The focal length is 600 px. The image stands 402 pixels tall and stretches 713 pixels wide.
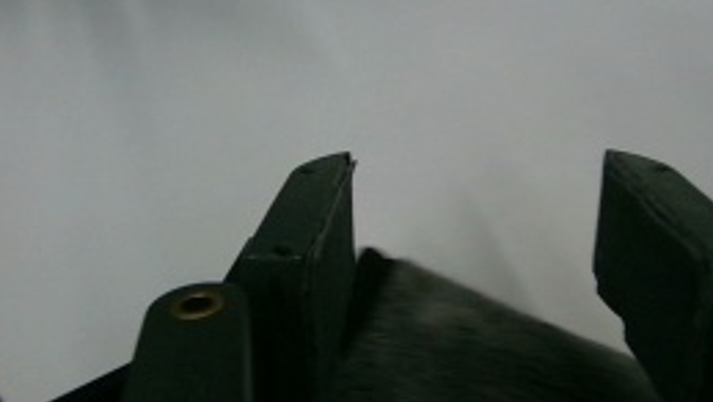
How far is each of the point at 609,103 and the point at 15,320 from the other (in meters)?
0.182

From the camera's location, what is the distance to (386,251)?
0.549ft

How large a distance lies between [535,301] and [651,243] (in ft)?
0.256

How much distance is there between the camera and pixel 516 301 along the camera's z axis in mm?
155

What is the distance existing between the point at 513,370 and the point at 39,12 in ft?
0.706

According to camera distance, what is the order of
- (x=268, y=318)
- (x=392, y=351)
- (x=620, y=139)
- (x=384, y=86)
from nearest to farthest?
(x=268, y=318) → (x=392, y=351) → (x=620, y=139) → (x=384, y=86)

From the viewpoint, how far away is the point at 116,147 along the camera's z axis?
0.200m

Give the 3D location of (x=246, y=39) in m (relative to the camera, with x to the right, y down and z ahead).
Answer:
(-0.039, -0.058, 0.215)

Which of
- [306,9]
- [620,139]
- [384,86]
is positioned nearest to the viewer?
[620,139]

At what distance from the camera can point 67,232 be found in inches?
7.36

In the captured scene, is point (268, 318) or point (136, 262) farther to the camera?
point (136, 262)

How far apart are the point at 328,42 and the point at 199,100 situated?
4.8 cm

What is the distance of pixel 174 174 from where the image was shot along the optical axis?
19.1cm

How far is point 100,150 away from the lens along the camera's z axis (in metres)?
0.201

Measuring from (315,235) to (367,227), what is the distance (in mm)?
94

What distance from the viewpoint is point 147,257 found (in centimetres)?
17.9

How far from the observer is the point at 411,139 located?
184mm

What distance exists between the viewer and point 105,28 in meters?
0.228

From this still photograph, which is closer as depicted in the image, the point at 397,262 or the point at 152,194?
the point at 397,262

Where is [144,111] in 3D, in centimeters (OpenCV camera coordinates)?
(-6.9, -3.0, 20.6)

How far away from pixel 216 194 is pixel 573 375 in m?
0.113

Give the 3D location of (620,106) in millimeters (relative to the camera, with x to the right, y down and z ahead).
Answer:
(82, -29, 177)

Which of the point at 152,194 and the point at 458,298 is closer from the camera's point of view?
the point at 458,298
